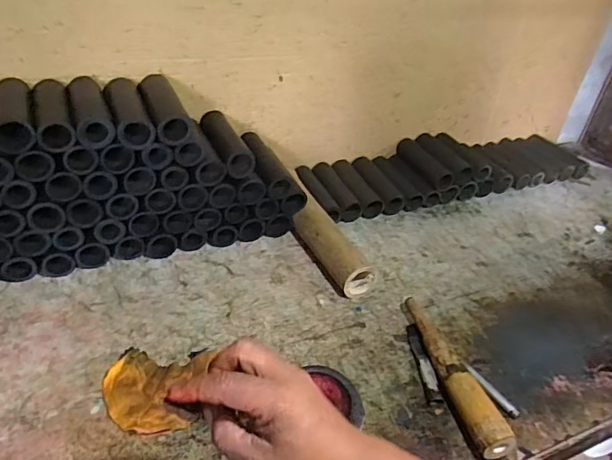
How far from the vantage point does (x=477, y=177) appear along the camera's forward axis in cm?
118.0

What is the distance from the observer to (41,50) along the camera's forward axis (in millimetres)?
815

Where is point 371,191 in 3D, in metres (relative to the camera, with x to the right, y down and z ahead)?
(0.151, -0.088, 1.109)

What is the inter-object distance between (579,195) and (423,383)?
0.883m

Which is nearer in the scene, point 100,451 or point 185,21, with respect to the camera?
point 100,451

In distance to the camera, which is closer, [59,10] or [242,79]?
[59,10]

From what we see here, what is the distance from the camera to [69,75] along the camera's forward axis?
0.850 metres

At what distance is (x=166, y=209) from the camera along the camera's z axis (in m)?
0.871

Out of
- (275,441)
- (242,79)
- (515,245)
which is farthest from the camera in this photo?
(515,245)

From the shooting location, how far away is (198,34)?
0.899 meters

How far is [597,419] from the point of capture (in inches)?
28.75

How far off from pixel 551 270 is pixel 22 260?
40.77 inches

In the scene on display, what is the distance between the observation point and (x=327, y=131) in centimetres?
113.4

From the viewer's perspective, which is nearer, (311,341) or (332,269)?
(311,341)

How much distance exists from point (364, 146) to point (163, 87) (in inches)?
20.57

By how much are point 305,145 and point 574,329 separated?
667 mm

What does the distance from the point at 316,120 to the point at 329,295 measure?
1.435ft

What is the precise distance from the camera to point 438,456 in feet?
2.097

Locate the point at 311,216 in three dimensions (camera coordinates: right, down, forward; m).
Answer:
(0.010, -0.026, 0.951)

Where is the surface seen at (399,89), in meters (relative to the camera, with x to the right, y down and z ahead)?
(0.226, -0.341, 1.157)

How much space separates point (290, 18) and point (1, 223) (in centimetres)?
64.1

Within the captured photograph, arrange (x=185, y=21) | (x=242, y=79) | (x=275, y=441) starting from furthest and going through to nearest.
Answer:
1. (x=242, y=79)
2. (x=185, y=21)
3. (x=275, y=441)

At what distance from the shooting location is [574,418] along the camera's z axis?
28.36 inches
